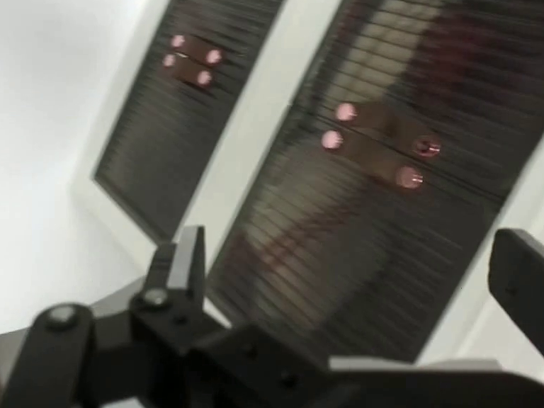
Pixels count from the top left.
Input: what depth is the spot at (192,248) at
(Unit: inches) Leave out the unit.
Output: 5.5
Input: Depth to the spot at (513,136), please. (Unit: inches) Leave out the unit.
Output: 13.3
Input: How far is the spot at (313,395) to the spot at (309,70) in inches? Leave out the unit.
Output: 16.0
Input: How far off is the spot at (309,70) from whoever took this picture in inches? Leave out the unit.
Output: 18.2
Input: Verify: the spot at (320,69) has smaller depth from the camera than the spot at (76,128). Reply YES or NO.
Output: YES
